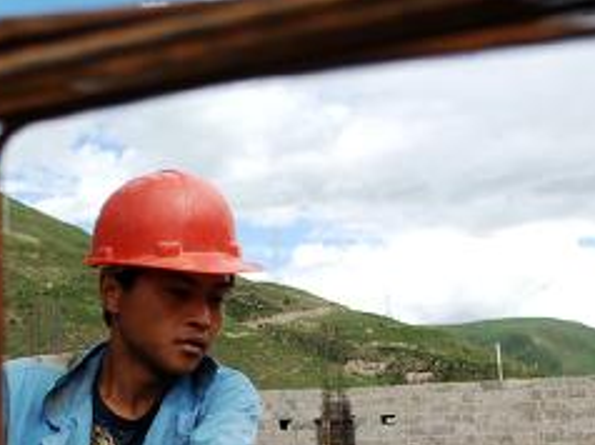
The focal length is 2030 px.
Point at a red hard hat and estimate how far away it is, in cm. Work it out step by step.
Pixel: (168, 226)
Edge pixels: (96, 221), (233, 233)
Apparent size = sqrt((233 - 96)**2 + (233 - 221)**2) = 138 px
True size ~ 23.5 cm
Distance = focal length * true size / apparent size = 2030 * 23.5 / 138 = 345.7 cm
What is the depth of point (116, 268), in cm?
349.1
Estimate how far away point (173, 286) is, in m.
3.472
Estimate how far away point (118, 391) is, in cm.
355.6
